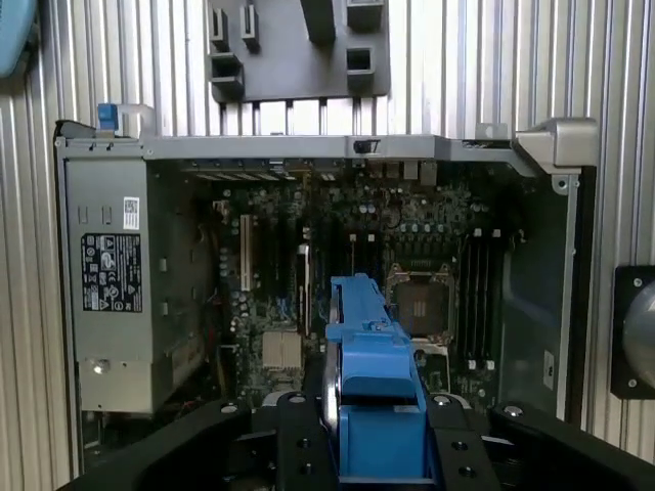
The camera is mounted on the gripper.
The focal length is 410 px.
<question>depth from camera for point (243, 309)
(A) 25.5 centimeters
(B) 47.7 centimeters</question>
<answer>(B) 47.7 centimeters</answer>
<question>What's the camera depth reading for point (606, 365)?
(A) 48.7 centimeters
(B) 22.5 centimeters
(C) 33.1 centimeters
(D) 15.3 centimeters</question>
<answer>(A) 48.7 centimeters</answer>
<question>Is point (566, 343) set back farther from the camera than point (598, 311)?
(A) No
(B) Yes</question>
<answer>(A) No</answer>
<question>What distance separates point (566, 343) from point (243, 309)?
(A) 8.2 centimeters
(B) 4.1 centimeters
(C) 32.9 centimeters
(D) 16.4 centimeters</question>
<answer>(C) 32.9 centimeters</answer>
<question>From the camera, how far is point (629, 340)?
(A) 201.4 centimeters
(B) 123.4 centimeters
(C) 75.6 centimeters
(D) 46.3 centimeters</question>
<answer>(D) 46.3 centimeters</answer>
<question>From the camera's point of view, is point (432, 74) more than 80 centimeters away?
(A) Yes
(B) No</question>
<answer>(B) No</answer>
